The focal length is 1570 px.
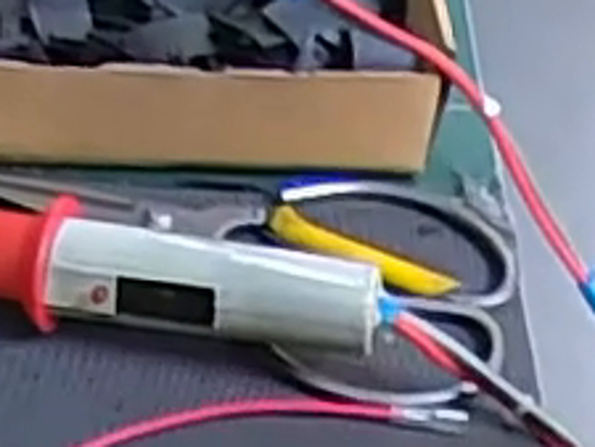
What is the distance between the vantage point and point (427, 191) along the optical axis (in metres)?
0.59

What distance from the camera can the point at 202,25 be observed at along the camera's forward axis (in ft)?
2.01

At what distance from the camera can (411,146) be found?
0.59 metres

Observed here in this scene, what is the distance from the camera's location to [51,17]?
60.9 cm

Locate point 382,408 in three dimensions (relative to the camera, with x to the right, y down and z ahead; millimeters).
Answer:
(27, 59, 507)

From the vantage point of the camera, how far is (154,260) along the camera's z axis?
1.636ft

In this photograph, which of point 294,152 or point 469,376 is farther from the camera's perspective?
point 294,152

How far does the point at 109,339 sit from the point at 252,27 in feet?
0.48

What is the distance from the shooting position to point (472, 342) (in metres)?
0.52

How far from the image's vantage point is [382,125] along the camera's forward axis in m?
0.58

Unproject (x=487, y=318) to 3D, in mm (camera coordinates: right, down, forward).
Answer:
(65, 32, 537)

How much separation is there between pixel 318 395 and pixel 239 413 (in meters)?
0.03

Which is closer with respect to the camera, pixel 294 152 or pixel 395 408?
pixel 395 408

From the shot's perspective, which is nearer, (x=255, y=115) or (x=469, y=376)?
(x=469, y=376)

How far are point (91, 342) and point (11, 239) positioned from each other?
0.141 ft

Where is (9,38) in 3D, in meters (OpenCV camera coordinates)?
(-0.110, -0.070, 0.591)

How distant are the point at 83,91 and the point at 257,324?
116 millimetres

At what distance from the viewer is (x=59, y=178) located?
1.887 feet

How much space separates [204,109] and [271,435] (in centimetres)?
12.7

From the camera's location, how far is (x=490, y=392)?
0.51 m

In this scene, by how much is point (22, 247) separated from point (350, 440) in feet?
0.41
